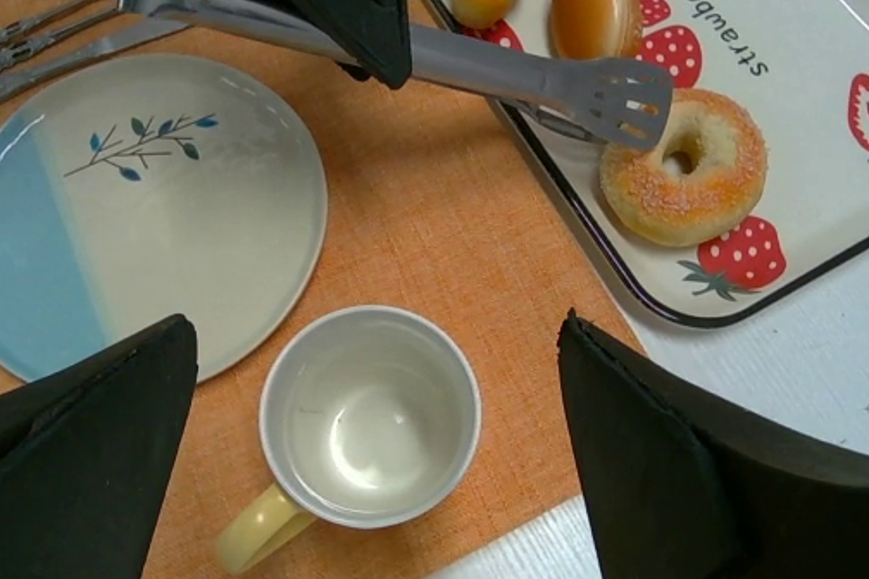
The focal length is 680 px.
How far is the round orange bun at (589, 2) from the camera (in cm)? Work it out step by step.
True size ≈ 5.3 cm
Endpoints: (552, 2), (638, 2)
Apparent size = 638 - 552 = 86 px
Depth = focal length · true size / apparent size = 680 · 5.3 / 86 = 41.9 cm
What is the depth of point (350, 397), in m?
0.336
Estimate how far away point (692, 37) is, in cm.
43.3
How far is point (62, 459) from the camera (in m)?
0.092
